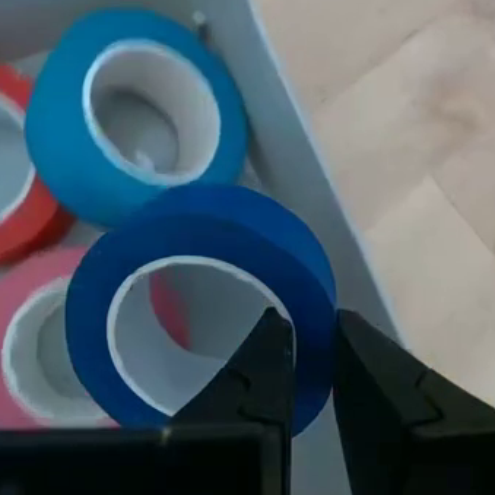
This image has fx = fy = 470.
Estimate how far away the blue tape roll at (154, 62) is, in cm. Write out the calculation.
Real span ≈ 6.2 cm
Edge pixels: (28, 146), (229, 74)
Apparent span = √((229 − 28)² + (146 − 74)²) = 214 px
Distance = focal length × real span ÷ apparent span = 470 × 6.2 ÷ 214 = 13.6 cm
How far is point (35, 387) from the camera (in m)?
0.143
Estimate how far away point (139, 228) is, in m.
0.098
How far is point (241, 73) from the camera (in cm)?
14.3
